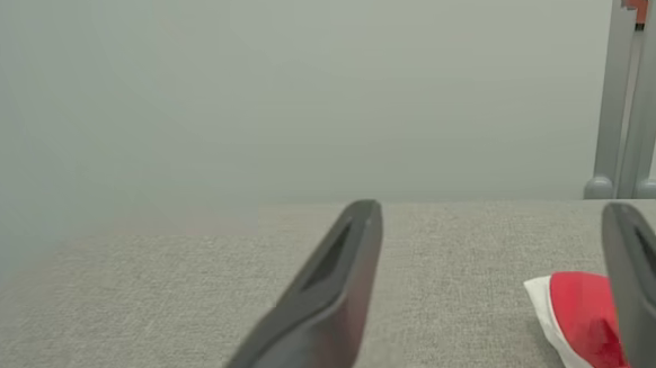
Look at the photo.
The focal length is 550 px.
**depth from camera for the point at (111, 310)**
0.370 m

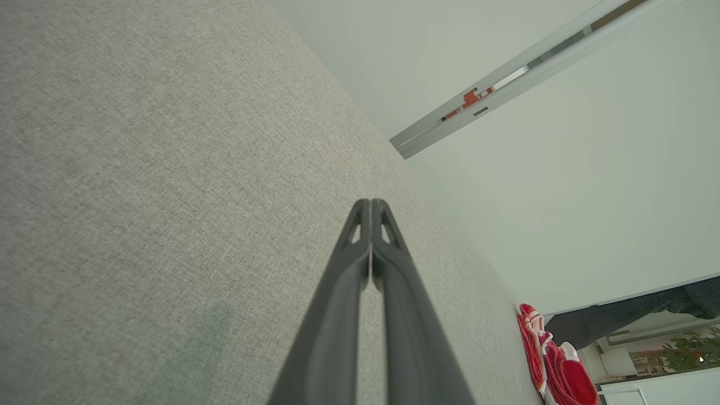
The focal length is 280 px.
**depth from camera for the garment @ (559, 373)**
0.483 m

